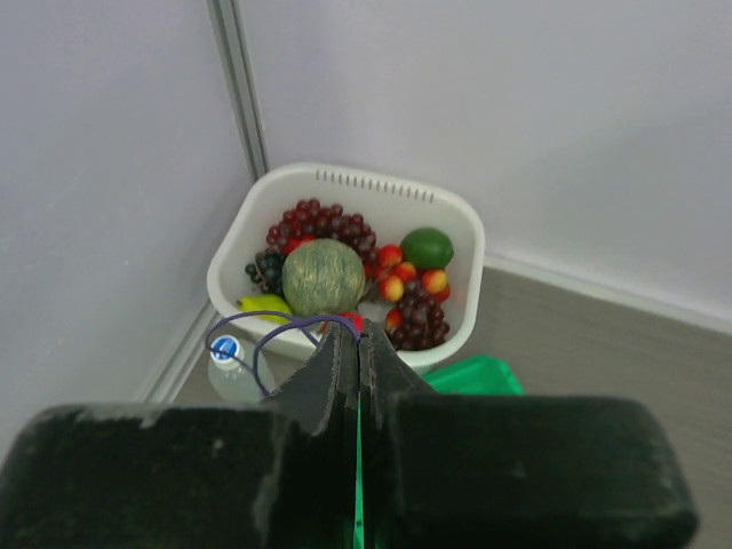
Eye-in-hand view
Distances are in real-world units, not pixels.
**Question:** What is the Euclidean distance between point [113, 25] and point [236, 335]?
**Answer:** Around 35.9 cm, point to point.

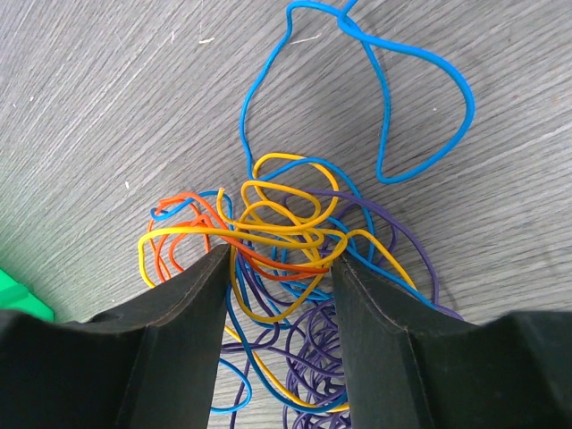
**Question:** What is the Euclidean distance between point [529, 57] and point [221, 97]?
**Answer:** Around 11.4 cm, point to point.

